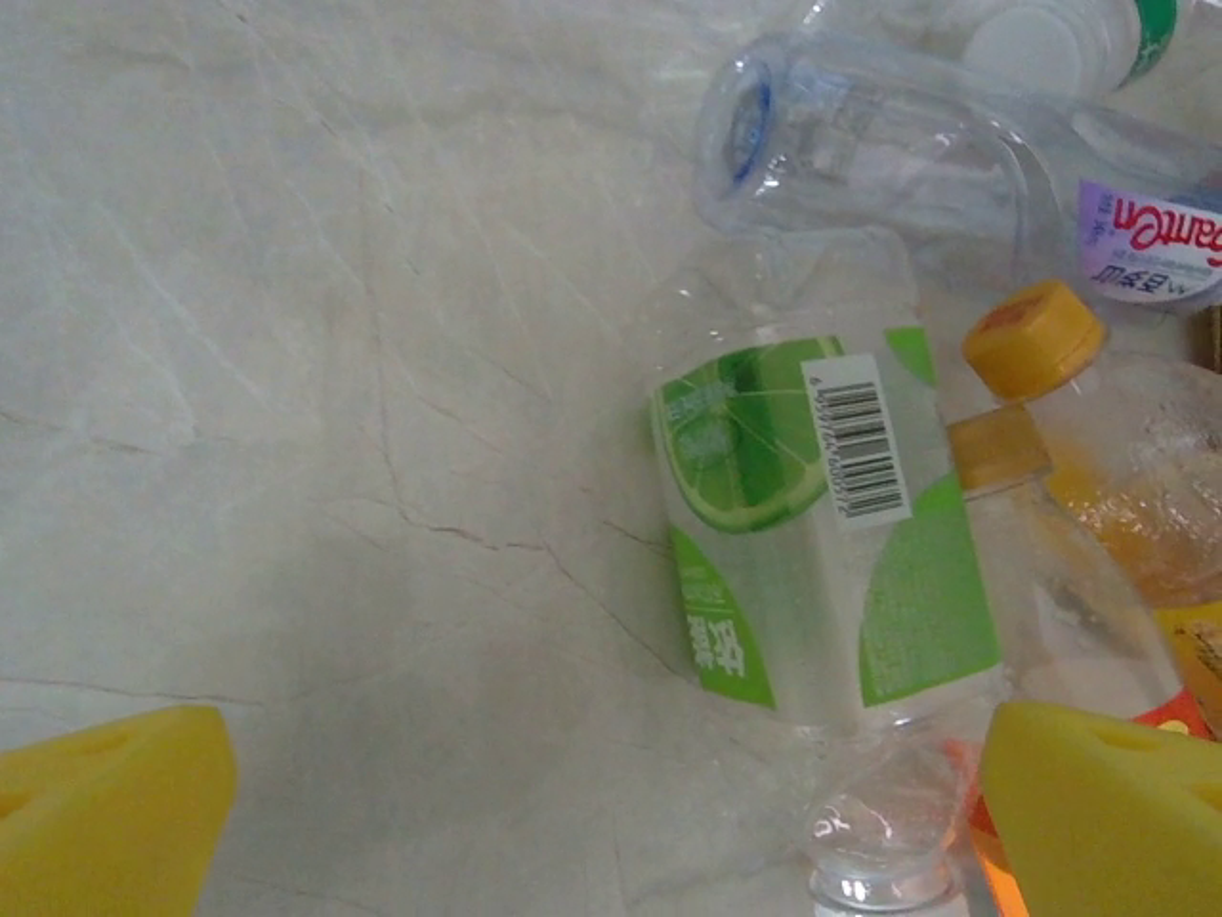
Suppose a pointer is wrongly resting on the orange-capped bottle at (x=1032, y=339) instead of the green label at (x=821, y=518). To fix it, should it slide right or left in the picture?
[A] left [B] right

[A] left

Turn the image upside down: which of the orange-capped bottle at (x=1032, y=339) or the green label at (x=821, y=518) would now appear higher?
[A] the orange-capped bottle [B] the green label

[B] the green label

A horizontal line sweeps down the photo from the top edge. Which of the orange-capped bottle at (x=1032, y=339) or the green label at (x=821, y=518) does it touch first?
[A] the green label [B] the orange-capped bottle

[B] the orange-capped bottle

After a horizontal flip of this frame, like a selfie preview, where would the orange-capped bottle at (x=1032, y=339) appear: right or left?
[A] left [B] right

[A] left

